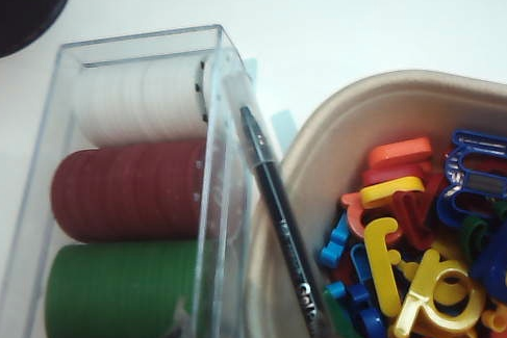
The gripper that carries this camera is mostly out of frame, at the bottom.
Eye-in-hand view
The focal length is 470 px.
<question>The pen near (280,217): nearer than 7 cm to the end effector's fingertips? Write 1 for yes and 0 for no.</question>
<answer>1</answer>
